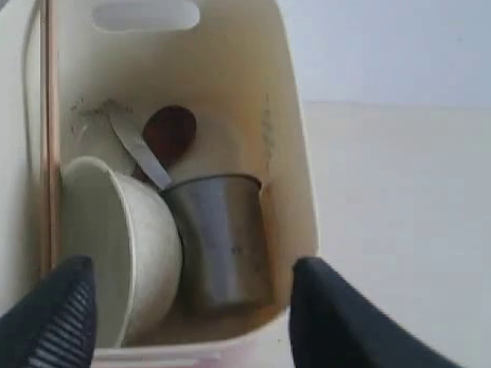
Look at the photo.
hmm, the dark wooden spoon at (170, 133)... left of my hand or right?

left

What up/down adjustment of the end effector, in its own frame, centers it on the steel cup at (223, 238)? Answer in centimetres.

down 8.9

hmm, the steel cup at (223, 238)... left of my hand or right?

right

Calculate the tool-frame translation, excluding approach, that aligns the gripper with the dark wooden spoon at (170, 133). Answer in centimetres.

left 1.4, down 5.8

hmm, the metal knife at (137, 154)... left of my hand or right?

left

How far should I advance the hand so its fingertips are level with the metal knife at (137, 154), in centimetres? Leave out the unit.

29.4

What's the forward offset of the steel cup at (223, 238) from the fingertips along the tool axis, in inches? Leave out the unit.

7.0

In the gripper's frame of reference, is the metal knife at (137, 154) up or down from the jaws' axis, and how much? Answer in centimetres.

down 7.8

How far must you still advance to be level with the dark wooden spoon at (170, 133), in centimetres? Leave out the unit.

29.0

